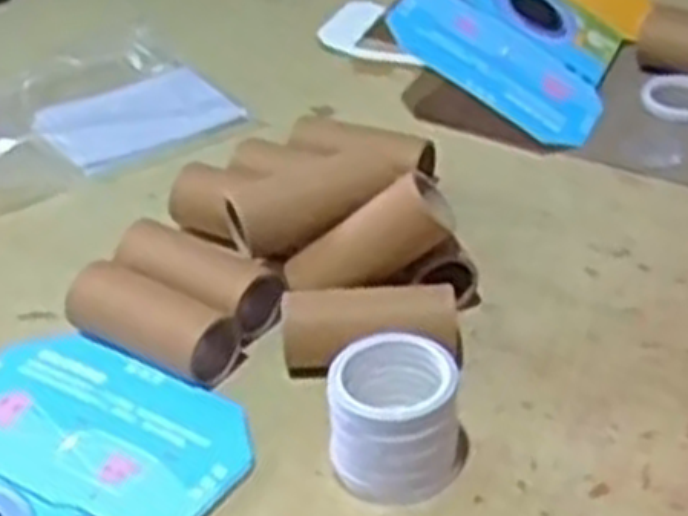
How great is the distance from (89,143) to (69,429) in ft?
0.746

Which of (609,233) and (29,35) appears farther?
(29,35)

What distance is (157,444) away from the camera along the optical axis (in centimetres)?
47.6

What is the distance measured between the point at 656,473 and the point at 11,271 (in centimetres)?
31.6

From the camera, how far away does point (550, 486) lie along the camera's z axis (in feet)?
1.503

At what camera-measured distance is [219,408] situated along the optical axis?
49.2cm

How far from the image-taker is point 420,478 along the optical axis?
0.442 m

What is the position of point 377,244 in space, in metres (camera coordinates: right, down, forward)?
(0.014, -0.006, 0.515)

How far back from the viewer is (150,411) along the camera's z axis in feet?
1.610

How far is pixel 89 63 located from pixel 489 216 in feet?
0.914

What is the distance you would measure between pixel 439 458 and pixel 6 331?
216mm

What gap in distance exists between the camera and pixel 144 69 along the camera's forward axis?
2.465 feet

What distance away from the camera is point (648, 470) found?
0.460 m

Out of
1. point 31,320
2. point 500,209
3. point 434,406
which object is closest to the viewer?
point 434,406

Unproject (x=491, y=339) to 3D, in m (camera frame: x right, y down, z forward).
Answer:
(0.065, 0.036, 0.531)

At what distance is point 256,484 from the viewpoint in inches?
18.22

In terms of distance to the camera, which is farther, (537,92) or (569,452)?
(537,92)

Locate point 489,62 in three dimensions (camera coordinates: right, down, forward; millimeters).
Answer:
(81, -109, 670)

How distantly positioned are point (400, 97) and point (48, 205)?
0.211 metres

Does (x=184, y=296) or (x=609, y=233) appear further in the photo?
(x=609, y=233)

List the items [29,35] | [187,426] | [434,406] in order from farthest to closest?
1. [29,35]
2. [187,426]
3. [434,406]

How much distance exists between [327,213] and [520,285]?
9.6 cm

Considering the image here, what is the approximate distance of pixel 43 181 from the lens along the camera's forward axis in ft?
2.111
